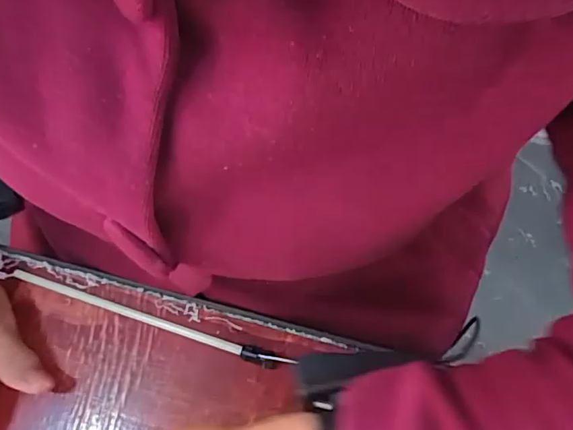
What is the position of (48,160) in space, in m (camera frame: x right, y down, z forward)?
(-0.094, -0.021, 0.194)

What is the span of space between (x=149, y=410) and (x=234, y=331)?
0.238ft

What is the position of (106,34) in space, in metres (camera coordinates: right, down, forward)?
(-0.062, -0.062, 0.169)

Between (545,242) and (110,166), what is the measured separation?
3.328ft

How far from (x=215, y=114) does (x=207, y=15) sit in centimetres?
3.1

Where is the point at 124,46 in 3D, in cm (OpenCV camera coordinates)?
(-5.6, -5.8, 16.9)

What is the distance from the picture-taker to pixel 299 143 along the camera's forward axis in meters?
0.15

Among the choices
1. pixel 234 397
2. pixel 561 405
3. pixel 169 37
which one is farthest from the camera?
pixel 234 397

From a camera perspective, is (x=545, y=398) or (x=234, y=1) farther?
(x=545, y=398)

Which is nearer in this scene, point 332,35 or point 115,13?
point 332,35

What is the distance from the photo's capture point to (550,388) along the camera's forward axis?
0.624ft

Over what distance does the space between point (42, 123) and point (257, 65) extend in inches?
3.57

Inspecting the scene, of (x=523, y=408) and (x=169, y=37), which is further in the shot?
(x=523, y=408)

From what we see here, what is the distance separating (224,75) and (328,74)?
37mm

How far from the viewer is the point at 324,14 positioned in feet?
0.44

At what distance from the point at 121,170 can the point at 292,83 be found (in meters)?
0.08

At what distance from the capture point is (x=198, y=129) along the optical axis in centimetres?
16.9

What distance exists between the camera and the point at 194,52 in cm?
16.3

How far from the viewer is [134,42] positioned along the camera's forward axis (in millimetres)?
168

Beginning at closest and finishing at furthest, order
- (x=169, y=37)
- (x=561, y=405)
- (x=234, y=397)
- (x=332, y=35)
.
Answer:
(x=332, y=35) < (x=169, y=37) < (x=561, y=405) < (x=234, y=397)

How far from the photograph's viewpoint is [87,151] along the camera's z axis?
0.18 meters

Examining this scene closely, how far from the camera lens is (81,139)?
183mm

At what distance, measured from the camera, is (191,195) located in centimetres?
19.0
